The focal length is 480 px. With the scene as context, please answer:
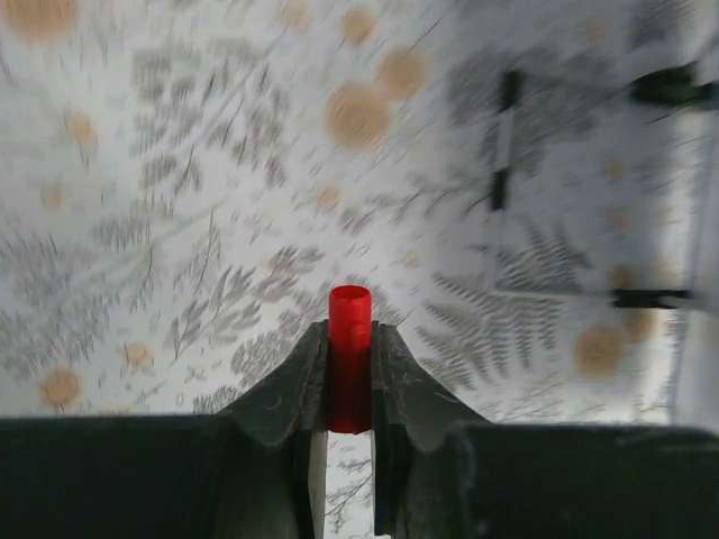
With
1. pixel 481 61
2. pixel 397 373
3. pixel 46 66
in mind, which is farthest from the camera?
pixel 481 61

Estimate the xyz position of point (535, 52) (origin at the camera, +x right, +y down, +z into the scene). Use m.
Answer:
(0.117, -0.145, 0.320)

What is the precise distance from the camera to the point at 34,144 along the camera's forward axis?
261 mm

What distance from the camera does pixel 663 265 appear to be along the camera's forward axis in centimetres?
35.4

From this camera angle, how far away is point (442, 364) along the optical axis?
321mm

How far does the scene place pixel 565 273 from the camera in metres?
0.337

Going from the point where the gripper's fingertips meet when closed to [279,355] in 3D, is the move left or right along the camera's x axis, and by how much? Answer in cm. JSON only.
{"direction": "left", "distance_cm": 4.9}

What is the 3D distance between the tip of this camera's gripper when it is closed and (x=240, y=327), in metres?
0.159

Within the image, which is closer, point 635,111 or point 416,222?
point 416,222

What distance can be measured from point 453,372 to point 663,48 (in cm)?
27.6

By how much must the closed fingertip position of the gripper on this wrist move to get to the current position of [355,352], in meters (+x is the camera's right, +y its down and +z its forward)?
(0.000, 0.000, -0.029)

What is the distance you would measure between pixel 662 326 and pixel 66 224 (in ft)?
1.334

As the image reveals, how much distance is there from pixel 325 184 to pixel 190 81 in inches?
3.77

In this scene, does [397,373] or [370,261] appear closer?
[397,373]

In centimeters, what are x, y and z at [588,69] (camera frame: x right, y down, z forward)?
(15.8, -13.8, 33.0)

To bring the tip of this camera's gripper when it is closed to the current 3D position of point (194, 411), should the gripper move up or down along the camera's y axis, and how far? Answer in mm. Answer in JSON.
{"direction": "down", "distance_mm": 65}

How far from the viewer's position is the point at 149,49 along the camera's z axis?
270 mm

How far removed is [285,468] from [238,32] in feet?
0.928

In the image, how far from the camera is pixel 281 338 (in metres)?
0.297

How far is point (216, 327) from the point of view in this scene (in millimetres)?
288

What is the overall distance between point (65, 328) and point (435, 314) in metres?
0.220

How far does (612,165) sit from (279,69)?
0.238m

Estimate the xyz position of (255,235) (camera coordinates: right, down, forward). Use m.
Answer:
(-0.062, -0.020, 0.289)

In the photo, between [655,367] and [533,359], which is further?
[655,367]

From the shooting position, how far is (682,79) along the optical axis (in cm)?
34.7

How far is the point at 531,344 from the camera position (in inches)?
13.18

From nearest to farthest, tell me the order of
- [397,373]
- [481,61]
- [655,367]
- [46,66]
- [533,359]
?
[397,373] → [46,66] → [481,61] → [533,359] → [655,367]
